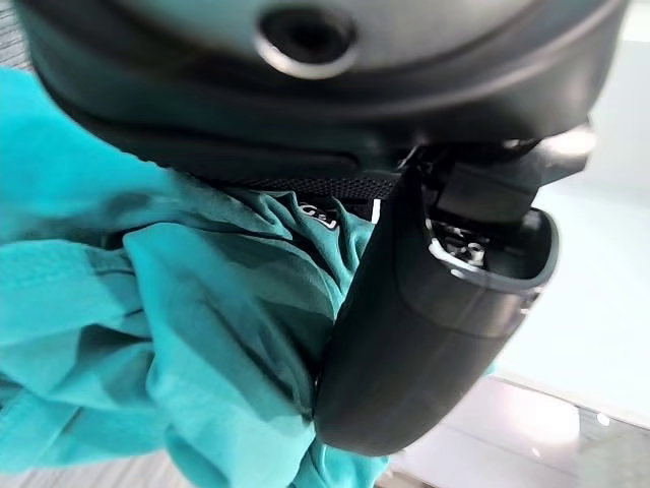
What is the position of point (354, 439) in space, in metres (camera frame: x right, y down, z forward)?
(0.004, 0.052, 0.088)

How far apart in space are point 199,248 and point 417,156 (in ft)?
0.195

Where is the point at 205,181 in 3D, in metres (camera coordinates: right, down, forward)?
(-0.037, -0.020, 0.084)

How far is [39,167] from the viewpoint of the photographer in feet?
0.295

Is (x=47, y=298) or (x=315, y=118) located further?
(x=47, y=298)

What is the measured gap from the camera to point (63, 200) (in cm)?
8.8

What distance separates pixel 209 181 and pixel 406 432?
8.9 centimetres

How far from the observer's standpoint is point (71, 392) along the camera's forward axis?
0.087 m

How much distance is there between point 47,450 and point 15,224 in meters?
0.068

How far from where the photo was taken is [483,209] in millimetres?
71

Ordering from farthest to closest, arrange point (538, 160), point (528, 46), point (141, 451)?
point (141, 451), point (538, 160), point (528, 46)

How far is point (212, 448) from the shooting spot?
84 mm

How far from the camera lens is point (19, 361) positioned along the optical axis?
84 mm

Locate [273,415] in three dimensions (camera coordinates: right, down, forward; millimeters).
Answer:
(-18, 44, 86)

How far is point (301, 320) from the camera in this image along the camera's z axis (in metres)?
0.087

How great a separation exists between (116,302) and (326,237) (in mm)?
67

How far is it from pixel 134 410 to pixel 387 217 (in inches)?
3.54

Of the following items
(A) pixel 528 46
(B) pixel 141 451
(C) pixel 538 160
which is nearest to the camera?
(A) pixel 528 46

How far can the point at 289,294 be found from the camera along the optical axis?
0.087 metres

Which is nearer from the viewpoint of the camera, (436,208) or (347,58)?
(347,58)

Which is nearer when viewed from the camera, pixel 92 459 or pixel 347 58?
pixel 347 58

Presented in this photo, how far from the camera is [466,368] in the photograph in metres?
0.075

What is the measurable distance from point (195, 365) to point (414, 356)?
0.182 feet
